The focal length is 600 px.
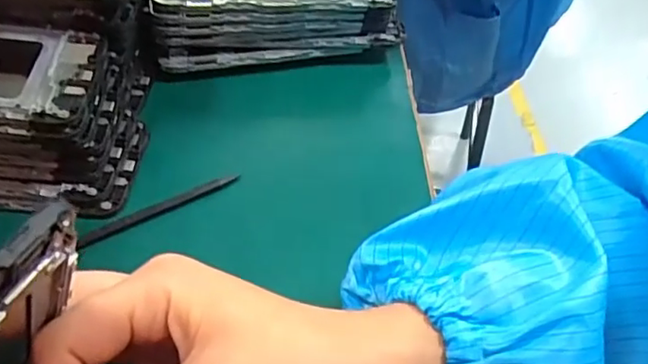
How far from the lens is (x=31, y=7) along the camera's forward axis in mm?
335

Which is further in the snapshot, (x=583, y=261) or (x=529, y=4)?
(x=529, y=4)

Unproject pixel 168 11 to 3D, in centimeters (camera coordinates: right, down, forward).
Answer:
(-9.7, -10.6, 36.9)

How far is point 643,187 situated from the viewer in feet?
0.926

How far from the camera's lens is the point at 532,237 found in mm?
239

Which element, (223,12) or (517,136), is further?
(517,136)

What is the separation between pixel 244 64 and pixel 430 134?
1141 millimetres

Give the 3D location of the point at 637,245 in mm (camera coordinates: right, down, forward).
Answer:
(130, 26, 255)

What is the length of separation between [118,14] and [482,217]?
0.787ft

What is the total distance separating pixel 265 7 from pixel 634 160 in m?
0.228

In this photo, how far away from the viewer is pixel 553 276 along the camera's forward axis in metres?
0.222

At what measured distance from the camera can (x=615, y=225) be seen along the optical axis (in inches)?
10.16

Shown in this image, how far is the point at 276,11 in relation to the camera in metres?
0.380

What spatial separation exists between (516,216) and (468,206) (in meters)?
0.019

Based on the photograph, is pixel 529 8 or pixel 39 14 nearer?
pixel 39 14

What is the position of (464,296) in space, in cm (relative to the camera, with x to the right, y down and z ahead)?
(5.0, 4.1, 21.6)

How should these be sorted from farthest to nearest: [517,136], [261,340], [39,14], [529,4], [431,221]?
[517,136] → [529,4] → [39,14] → [431,221] → [261,340]

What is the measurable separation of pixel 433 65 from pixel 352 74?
0.538 m

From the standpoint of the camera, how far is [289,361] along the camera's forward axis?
179 millimetres

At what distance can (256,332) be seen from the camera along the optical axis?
0.183 m

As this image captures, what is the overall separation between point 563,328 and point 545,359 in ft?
0.040

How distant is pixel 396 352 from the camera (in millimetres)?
197

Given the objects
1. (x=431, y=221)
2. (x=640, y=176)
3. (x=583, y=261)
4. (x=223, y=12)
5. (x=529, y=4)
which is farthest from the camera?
(x=529, y=4)
